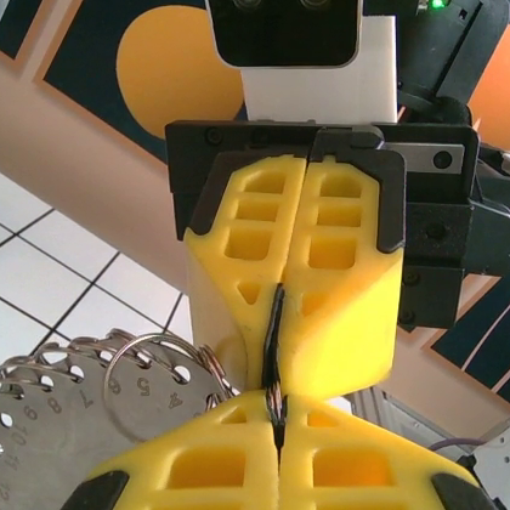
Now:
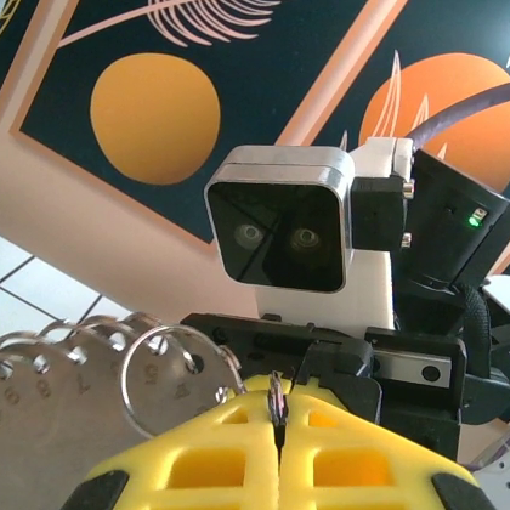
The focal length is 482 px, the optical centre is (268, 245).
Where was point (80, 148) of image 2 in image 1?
[104, 101]
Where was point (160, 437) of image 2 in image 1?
on the gripper
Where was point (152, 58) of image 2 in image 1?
[183, 11]
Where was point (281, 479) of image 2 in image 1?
on the gripper
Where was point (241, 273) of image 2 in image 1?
moved
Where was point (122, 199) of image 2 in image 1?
[143, 157]
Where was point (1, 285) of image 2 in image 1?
[22, 235]
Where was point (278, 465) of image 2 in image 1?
on the gripper
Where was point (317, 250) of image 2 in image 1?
moved
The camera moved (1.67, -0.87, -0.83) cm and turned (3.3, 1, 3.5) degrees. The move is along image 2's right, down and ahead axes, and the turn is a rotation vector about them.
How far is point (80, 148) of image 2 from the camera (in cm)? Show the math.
Match in image 1: (104, 101)
Lens distortion: small
With the camera's turn undone = (104, 101) rotated by (-3.3, -1, -3.5) degrees = (89, 140)
Shift in x = 89 - 80 = 9 px, too small to triangulate
Depth by eye: about 67.0 cm
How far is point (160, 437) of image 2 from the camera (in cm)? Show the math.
Match in image 1: it moves with the camera, so can't triangulate
Depth by eye: about 7.3 cm
